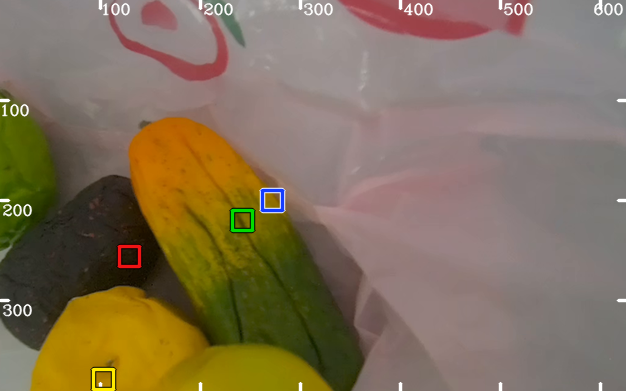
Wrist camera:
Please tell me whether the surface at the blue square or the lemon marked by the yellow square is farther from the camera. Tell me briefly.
That would be the surface at the blue square.

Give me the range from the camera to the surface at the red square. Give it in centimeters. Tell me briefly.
16.2cm, roughly.

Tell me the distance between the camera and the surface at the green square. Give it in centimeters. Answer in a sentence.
The camera is 15.1cm from the surface at the green square.

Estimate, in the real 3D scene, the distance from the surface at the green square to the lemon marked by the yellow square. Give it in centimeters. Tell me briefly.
About 7.3cm, straight-line.

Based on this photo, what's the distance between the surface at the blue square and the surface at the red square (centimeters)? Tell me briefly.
It comes to 6.5cm.

